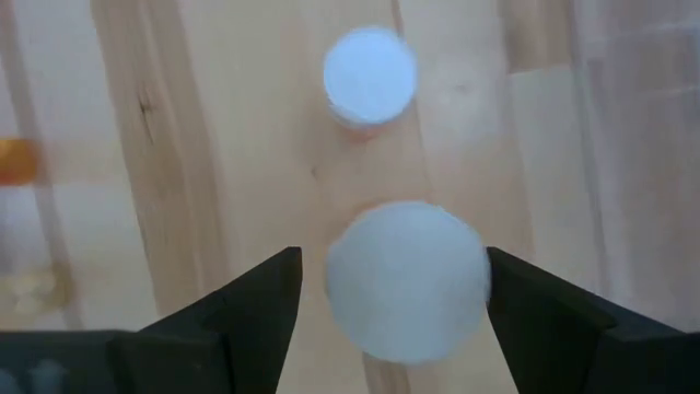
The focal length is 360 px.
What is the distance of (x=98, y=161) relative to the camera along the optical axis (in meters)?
0.164

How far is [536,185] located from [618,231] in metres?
0.047

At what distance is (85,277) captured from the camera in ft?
0.554

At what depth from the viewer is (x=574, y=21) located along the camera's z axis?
163 mm

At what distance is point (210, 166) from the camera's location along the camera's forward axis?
0.166 meters

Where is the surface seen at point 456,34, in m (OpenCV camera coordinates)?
(0.048, -0.076, 0.163)

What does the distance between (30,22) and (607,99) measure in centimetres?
26.8

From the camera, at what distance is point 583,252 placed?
0.565 feet

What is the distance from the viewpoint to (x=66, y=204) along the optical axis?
0.166 meters

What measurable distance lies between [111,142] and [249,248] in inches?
3.19

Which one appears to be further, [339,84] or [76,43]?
[76,43]

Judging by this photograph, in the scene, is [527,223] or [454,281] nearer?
[454,281]

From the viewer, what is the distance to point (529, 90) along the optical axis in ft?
0.543

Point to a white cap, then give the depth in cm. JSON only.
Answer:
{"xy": [407, 280], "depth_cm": 9.9}

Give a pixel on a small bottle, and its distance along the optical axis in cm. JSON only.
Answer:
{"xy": [370, 74], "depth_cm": 10.5}

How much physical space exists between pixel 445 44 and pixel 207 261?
0.152 metres

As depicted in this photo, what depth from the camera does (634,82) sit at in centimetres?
16.6

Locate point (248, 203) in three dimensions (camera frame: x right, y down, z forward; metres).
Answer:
(-0.049, 0.002, 0.168)
